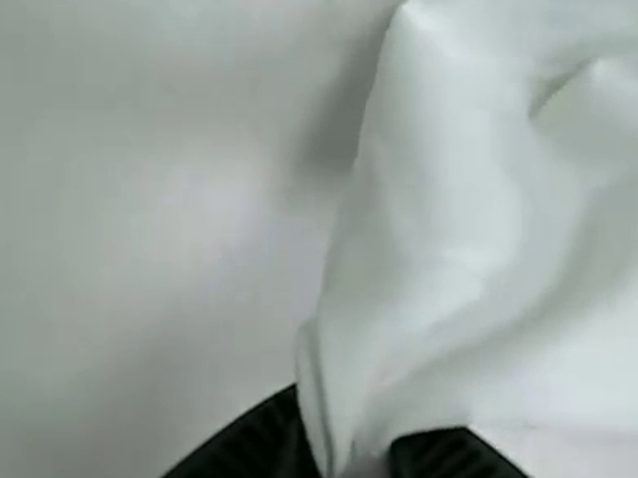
Prompt: If you measured straight from point (173, 69) to point (132, 198) with a ruler, what would you get?
A) 3.0 in B) 1.4 in
Response: B)

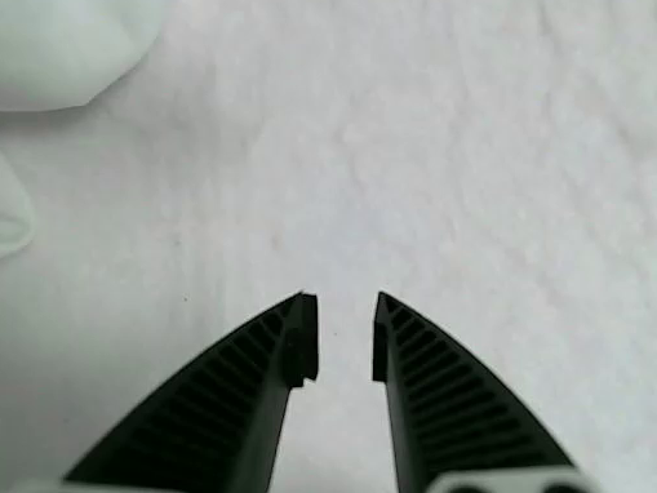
Prompt: If you measured straight from point (371, 440) to point (238, 89) with a ruler, what would you get?
A) 5.1 in B) 3.4 in C) 7.6 in D) 11.4 in
Response: A)

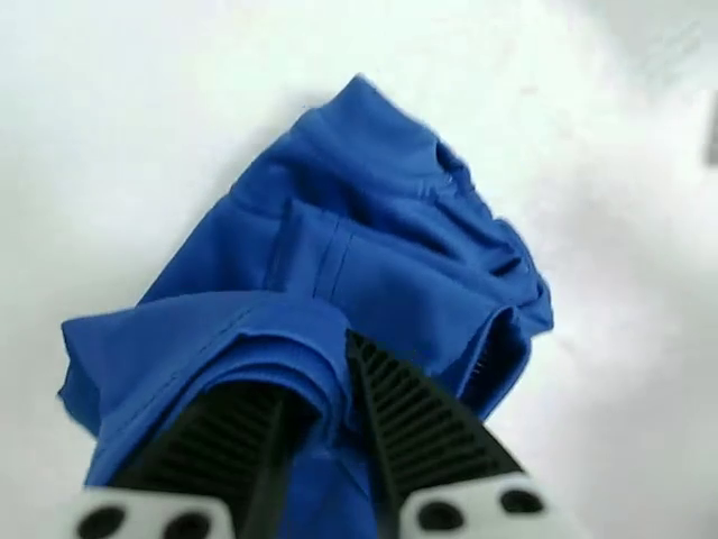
Prompt: If you measured straight from point (594, 179) to point (677, 210) with a ruler, what would you get?
A) 5.9 in B) 0.6 in C) 2.8 in D) 1.3 in
Response: D)

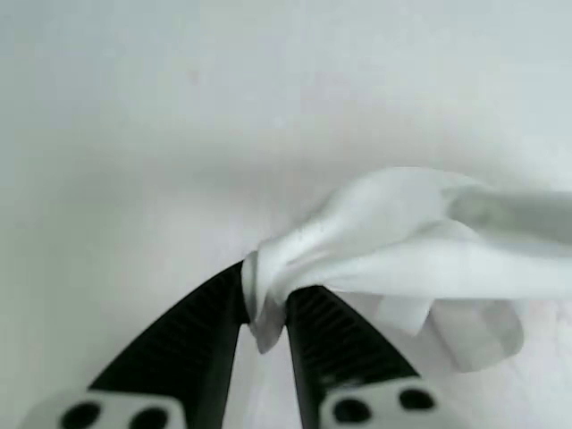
Prompt: If you measured straight from point (426, 365) to point (484, 386) with a ruler, what would you get?
A) 2.5 in B) 1.8 in
Response: B)

